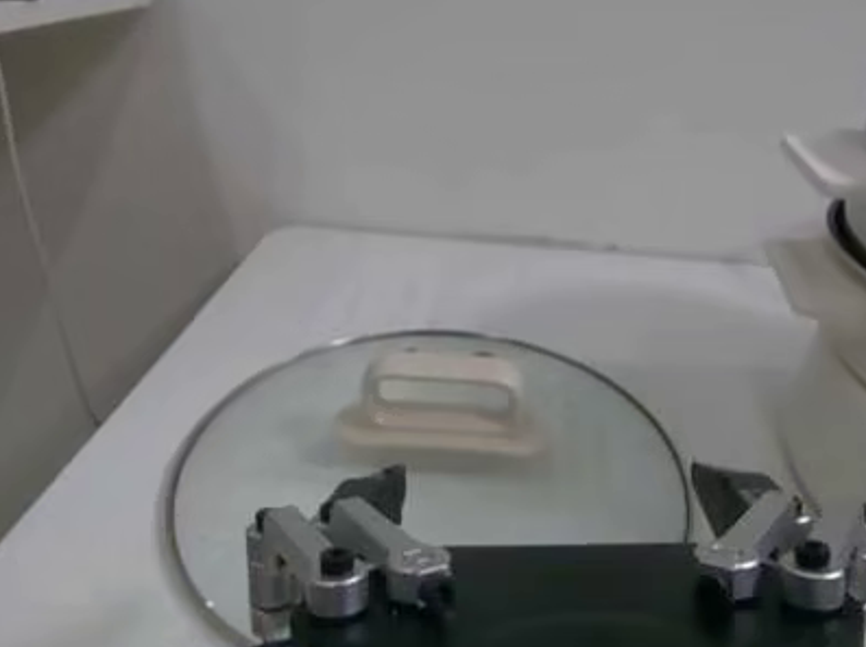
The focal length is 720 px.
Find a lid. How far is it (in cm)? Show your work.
Position in the image: (539, 456)
Edges: (166, 520), (645, 411)
Size in pixels = sqrt((645 - 166)^2 + (520 - 411)^2) = 491 px
Real size: about 28.3 cm
Distance = focal length * real size / size in pixels = 720 * 28.3 / 491 = 41.5 cm
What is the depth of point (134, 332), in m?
0.766
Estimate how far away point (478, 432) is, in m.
0.390
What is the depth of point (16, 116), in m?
0.665
